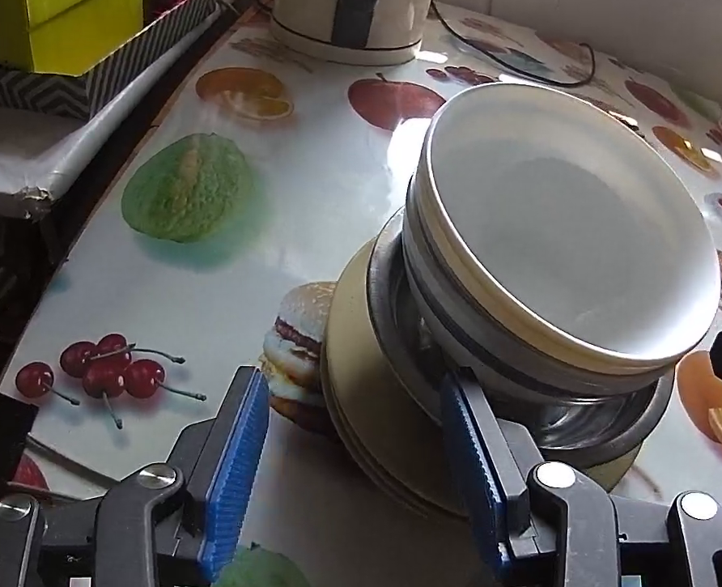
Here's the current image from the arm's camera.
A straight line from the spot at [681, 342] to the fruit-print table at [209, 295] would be 7.7 inches long.
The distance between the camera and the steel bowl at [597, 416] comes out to 6.2 inches.
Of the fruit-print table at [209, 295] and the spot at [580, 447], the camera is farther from the fruit-print table at [209, 295].
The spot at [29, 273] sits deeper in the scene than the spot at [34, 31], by 8.6 inches.
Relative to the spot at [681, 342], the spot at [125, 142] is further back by 8.2 inches.
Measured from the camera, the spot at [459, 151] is 6.4 inches away.
